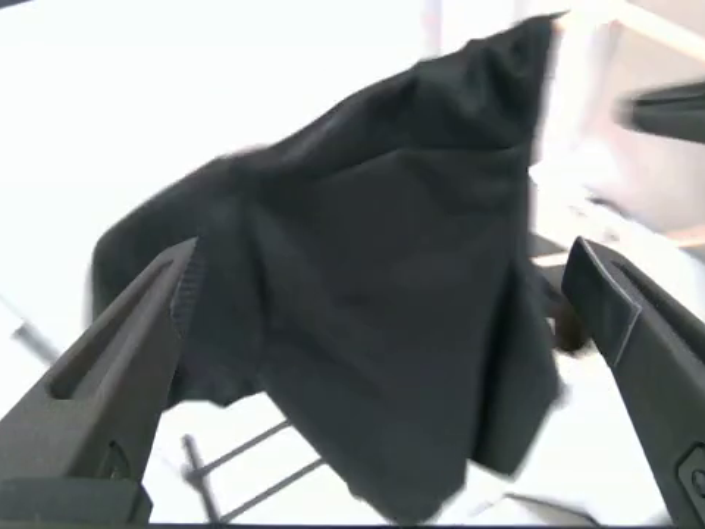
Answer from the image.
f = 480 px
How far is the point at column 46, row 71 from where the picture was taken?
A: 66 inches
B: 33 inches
B
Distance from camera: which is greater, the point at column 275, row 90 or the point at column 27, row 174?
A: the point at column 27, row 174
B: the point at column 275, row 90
B
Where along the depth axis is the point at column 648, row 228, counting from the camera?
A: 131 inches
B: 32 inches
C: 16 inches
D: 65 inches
D
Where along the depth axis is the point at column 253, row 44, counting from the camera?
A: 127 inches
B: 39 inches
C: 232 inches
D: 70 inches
B
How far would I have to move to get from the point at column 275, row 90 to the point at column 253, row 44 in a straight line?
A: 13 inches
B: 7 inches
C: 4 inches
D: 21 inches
C
